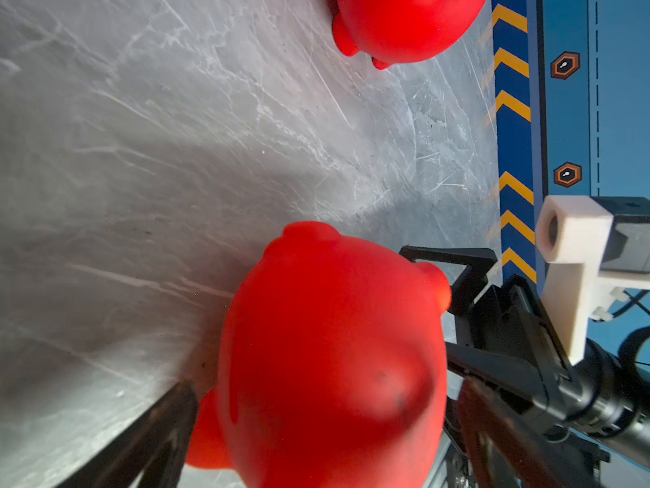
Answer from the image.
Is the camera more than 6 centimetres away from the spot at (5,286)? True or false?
true
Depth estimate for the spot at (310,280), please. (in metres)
About 0.097 metres.
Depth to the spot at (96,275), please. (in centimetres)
Maybe 11.2 centimetres.
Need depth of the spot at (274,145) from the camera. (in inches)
The spot at (274,145) sits about 6.7 inches away.
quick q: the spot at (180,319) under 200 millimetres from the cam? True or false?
true
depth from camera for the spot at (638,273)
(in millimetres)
That's 138 millimetres.
